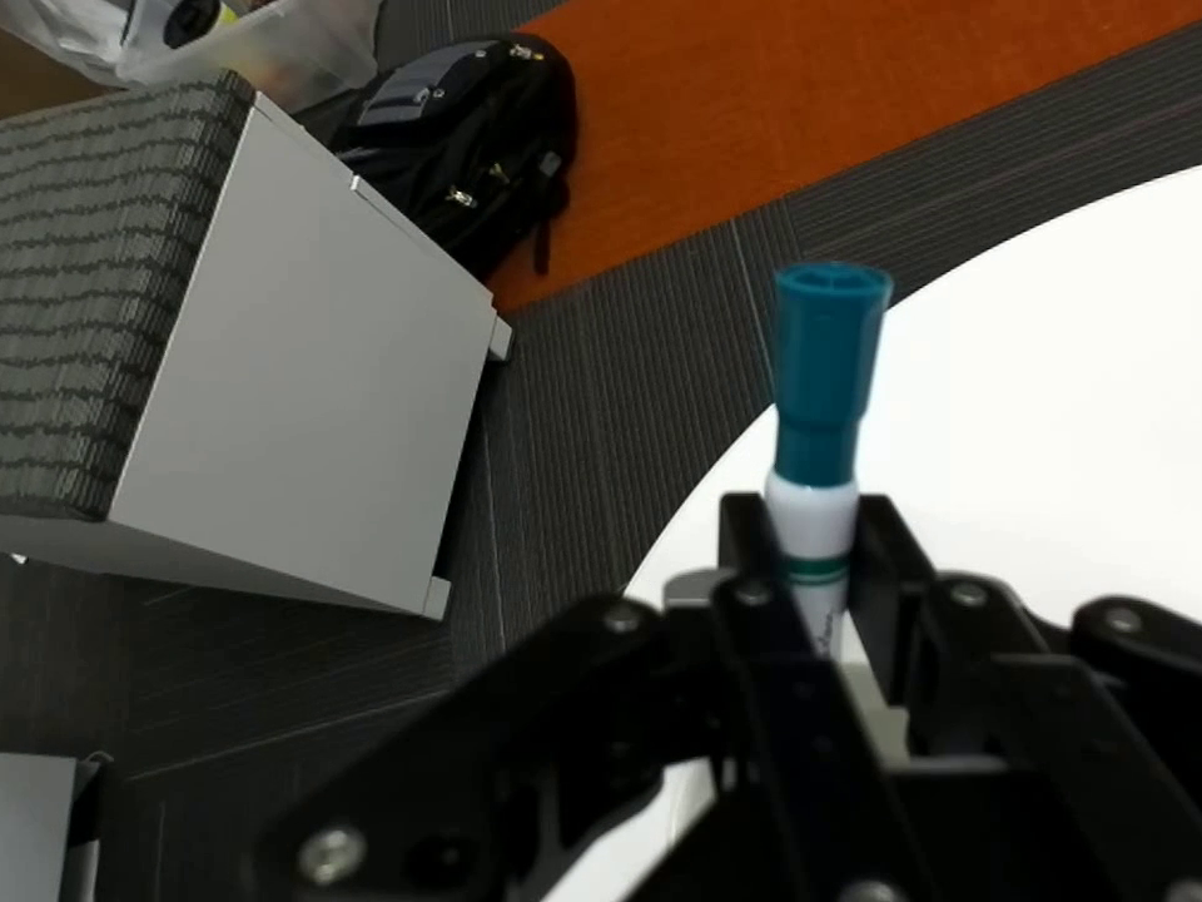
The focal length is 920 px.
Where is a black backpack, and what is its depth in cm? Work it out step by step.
Pixel: (460, 123)
Edges: (403, 65), (565, 206)
Size in pixels = √((565 − 403)² + (206 − 65)²) = 215 px
Actual size ≈ 33.2 cm
Distance from the camera = focal length × actual size ÷ size in pixels = 920 × 33.2 ÷ 215 = 142.1 cm
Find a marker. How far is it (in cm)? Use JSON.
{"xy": [833, 296], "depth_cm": 14.0}
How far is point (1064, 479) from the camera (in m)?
0.308
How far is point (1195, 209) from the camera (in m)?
0.322
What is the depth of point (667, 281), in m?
1.281
